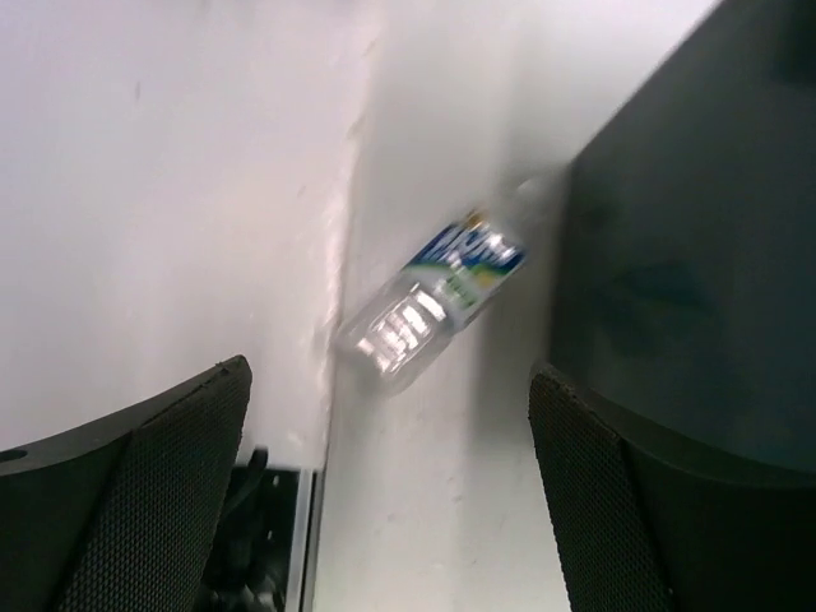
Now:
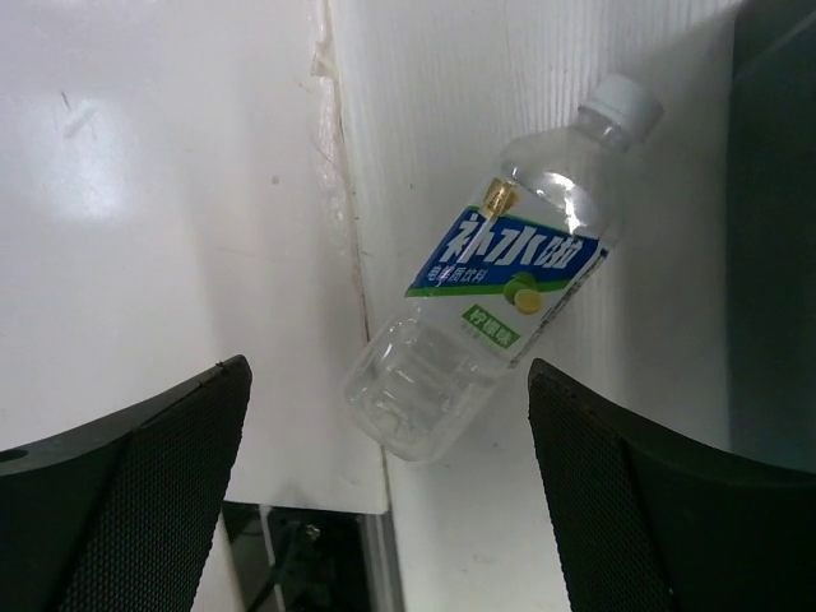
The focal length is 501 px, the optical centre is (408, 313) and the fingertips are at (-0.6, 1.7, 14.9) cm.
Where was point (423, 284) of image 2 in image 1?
[420, 261]
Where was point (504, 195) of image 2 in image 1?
[476, 219]
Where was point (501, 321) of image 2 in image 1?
[467, 289]
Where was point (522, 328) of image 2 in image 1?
[478, 297]
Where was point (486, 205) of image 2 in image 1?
[465, 222]
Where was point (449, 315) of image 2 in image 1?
[436, 280]
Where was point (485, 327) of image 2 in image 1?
[458, 290]
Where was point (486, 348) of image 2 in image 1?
[455, 305]
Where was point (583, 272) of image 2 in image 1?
[513, 271]
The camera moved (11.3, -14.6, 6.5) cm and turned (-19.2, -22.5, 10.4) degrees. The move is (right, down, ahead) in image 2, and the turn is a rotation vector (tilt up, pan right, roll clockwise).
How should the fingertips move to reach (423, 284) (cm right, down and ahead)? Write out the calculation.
Same point in image 1: (420, 261)
Lens distortion: small
Without the rotation = (420, 261) rotated by (19.2, 22.5, -10.4) degrees = (614, 40)
Parallax in y = 40 - 284 = -244 px
Pixels from centre = 40 - 313 = -273 px
Depth = (focal length × move down - pixels from centre × move ahead) / parallax = (501 × (-14.6) - (-273) × 6.5) / (-244) = (-7314.6 - (-1774.5)) / (-244) = -5540.1 / (-244) = 22.7 cm
Right of the camera = (x - centre x) × depth / focal length = (423 - 408) × 22.7 / 501 = 0.7 cm
Down from the camera = (y - centre y) × depth / focal length = (284 - 313) × 22.7 / 501 = -1.3 cm
Offset = (right, down, depth) - fingertips = (0.7, -1.3, 22.7) - (-0.6, 1.7, 14.9) = (1.3, -3.0, 7.8) cm
Would the fingertips close on that exact spot? no
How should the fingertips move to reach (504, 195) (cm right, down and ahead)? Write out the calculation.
Same point in image 1: (476, 219)
Lens distortion: small
Without the rotation = (476, 219) rotated by (19.2, 22.5, -10.4) degrees = (686, -44)
Parallax in y = -44 - 195 = -239 px
Pixels from centre = -44 - 313 = -357 px
Depth = (focal length × move down - pixels from centre × move ahead) / parallax = (501 × (-14.6) - (-357) × 6.5) / (-239) = (-7314.6 - (-2320.5)) / (-239) = -4994.1 / (-239) = 20.9 cm
Right of the camera = (x - centre x) × depth / focal length = (504 - 408) × 20.9 / 501 = 4.0 cm
Down from the camera = (y - centre y) × depth / focal length = (195 - 313) × 20.9 / 501 = -4.9 cm
Offset = (right, down, depth) - fingertips = (4.0, -4.9, 20.9) - (-0.6, 1.7, 14.9) = (4.6, -6.6, 6.0) cm
Would the fingertips close on that exact spot? no
